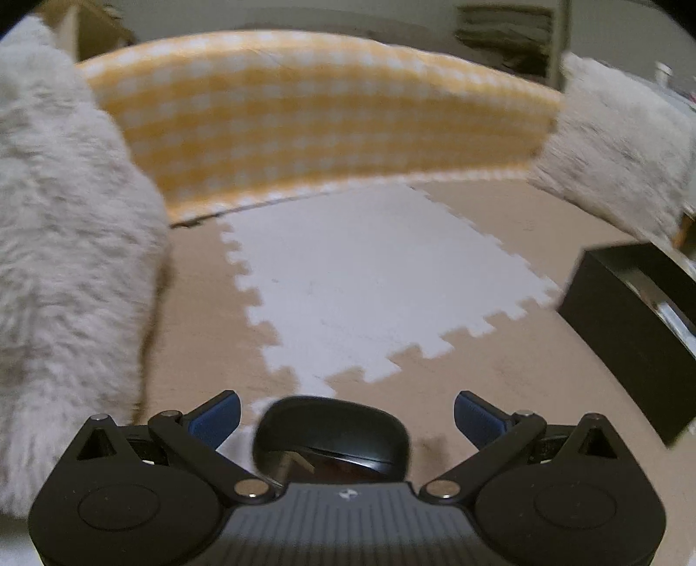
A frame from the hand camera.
What is the true 3D distance from the surface at x=404, y=265 to the surface at x=169, y=504 in inches? Digits only. Answer: 11.0
What is the true 3D distance from the surface at x=576, y=330 to the surface at x=154, y=456 in inches? Digits only. Answer: 12.2
What is the true 3D distance from the surface at x=234, y=251 to the surface at x=478, y=312 in inches? Digits only. Answer: 9.4
From the camera, how far is the surface at x=421, y=100 in inches? Digits only. Answer: 14.2
Is the surface at x=404, y=265 less than 9.1 inches out from the lens? (Y/N) Answer: N
How far away does the surface at x=234, y=251 sit from the point where this was shot in inches? Digits only. Answer: 12.3
Which is farther away in this picture, the surface at x=169, y=504 or the surface at x=478, y=312? Answer: surface at x=478, y=312
Tell me which of the surface at x=154, y=456 and the surface at x=576, y=330 is more distant from the lens. Answer: surface at x=576, y=330
